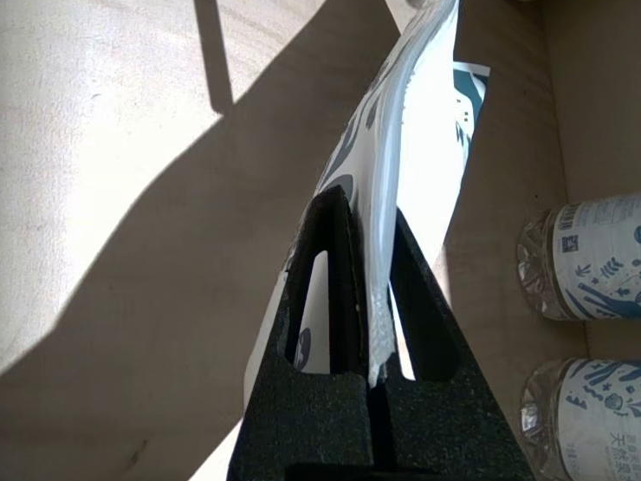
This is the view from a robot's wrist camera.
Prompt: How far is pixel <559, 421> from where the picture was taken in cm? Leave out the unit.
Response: 29.6

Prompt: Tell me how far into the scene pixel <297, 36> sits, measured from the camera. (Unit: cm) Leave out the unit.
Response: 24.1

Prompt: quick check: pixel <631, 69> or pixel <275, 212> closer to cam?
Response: pixel <275, 212>

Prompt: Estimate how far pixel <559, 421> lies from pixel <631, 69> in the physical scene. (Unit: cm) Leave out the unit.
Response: 23.3

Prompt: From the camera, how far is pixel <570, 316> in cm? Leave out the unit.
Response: 32.7

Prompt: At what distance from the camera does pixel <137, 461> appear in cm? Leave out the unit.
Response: 17.1

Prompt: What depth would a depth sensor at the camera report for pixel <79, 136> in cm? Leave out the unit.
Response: 17.4

